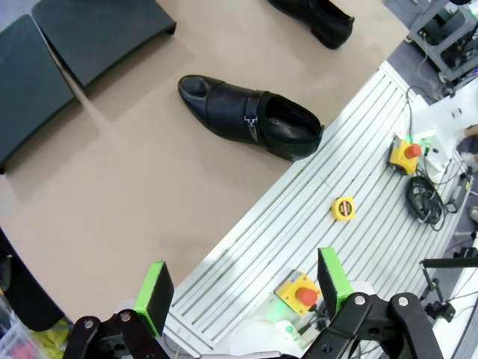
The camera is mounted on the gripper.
Sliding a ruler held flat across the picture from its bottom edge upward, which of the slatted metal deck or the shoe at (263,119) does the ruler reach first?

the slatted metal deck

Suppose scene points in front of the lens get negative z values. Which object's z is the minimum of the two, the shoe or the slatted metal deck?

the slatted metal deck

Pushing the slatted metal deck from its left side in the image, would it travel toward the middle or the edge of the photo?

the edge

With y measured downward from the top of the image, whose center has the higher y number, the slatted metal deck or the shoe?

the slatted metal deck

If you rotated the image a full 360 degrees, which side of the shoe would the slatted metal deck be on, right or left?

right

